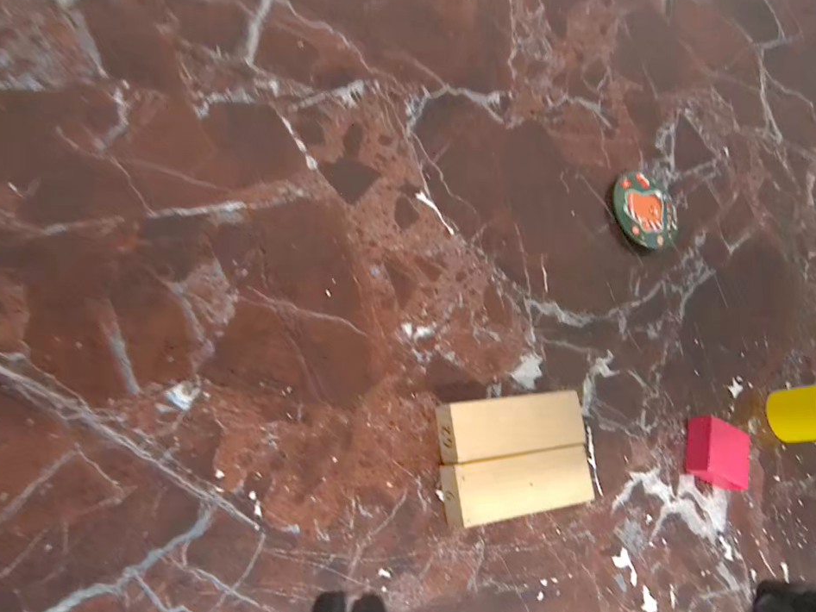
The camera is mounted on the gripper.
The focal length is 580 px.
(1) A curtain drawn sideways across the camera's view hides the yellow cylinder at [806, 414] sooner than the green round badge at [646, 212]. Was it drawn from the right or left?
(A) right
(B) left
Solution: (A)
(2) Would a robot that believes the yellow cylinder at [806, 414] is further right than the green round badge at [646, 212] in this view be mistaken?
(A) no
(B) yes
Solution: (A)
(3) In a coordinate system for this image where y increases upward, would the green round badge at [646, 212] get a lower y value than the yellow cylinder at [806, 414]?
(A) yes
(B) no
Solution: (B)
